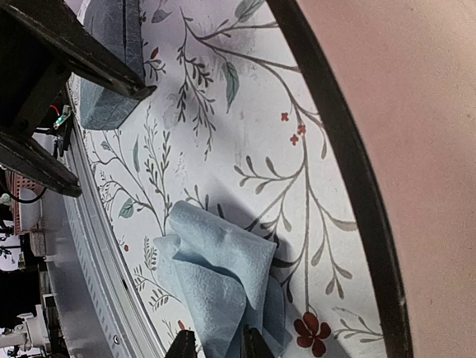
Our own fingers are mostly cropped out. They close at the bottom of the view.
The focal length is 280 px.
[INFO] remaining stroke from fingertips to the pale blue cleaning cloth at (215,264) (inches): 1
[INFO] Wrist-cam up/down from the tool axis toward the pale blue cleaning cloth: up
